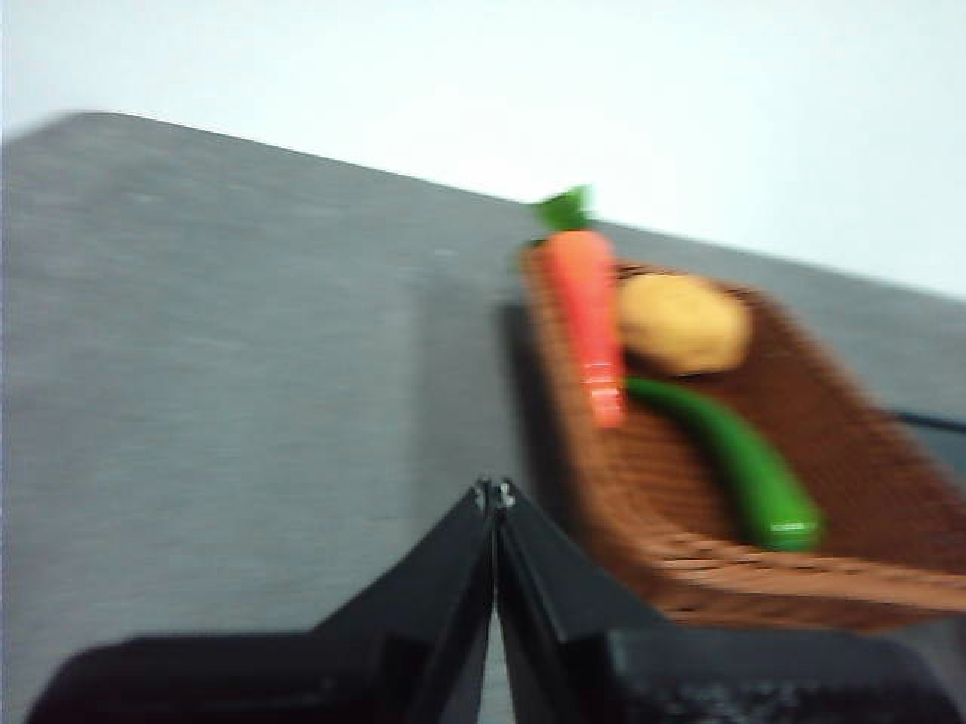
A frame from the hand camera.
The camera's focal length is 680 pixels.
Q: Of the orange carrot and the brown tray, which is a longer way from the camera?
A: the orange carrot
